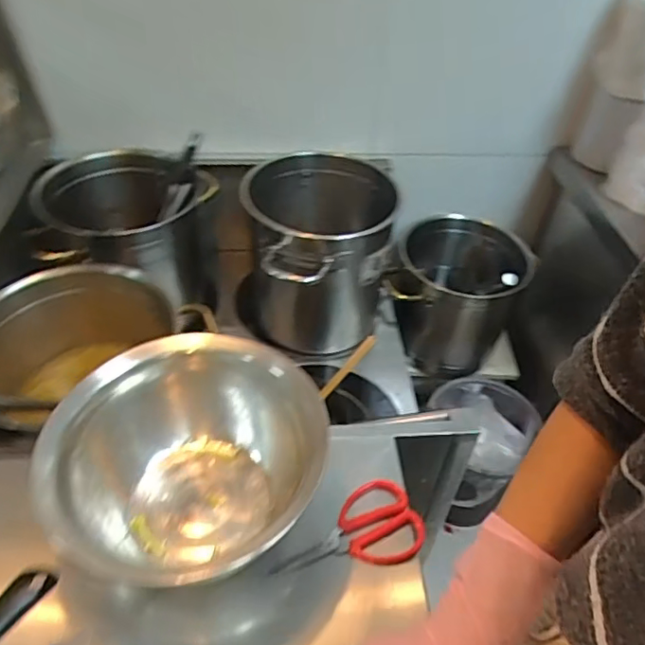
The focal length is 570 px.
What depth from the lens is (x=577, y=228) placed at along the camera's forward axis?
1.368m

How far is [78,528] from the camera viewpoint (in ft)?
1.562

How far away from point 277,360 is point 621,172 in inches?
35.63

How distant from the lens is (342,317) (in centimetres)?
122.8

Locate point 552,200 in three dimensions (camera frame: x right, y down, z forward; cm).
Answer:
(60.7, -32.2, 148.3)

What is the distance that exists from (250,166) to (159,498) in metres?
0.866

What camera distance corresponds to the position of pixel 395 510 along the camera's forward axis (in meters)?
0.623

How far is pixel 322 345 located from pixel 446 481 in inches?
18.91

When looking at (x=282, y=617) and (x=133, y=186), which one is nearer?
(x=282, y=617)

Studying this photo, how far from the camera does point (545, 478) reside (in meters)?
0.392

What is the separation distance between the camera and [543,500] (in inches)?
15.24

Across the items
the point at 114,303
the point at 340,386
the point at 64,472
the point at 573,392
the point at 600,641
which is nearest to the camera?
the point at 600,641

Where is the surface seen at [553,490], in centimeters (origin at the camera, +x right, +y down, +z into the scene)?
(15.8, 11.5, 38.6)

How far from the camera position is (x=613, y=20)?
1.135 meters

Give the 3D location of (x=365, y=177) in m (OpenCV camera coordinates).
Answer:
(0.090, -0.306, 1.195)

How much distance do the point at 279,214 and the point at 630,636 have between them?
1.107m

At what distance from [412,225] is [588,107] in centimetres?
47.3

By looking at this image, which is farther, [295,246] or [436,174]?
[436,174]

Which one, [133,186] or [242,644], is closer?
[242,644]

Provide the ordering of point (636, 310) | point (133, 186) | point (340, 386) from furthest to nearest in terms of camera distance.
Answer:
point (133, 186)
point (340, 386)
point (636, 310)

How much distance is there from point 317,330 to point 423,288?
10.44 inches

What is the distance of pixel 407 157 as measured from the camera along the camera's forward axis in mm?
1265

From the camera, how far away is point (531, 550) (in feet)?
1.246
